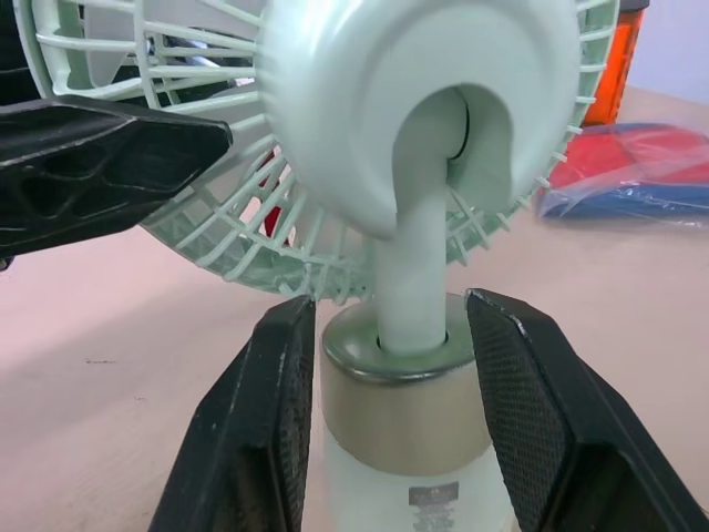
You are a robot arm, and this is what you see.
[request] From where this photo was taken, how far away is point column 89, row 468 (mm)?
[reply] 244
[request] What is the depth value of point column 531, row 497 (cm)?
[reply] 6.9
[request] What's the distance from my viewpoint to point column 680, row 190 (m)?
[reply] 0.307
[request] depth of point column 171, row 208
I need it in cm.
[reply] 10.0
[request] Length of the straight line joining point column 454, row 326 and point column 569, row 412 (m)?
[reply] 0.066
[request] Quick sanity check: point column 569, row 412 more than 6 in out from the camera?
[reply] no
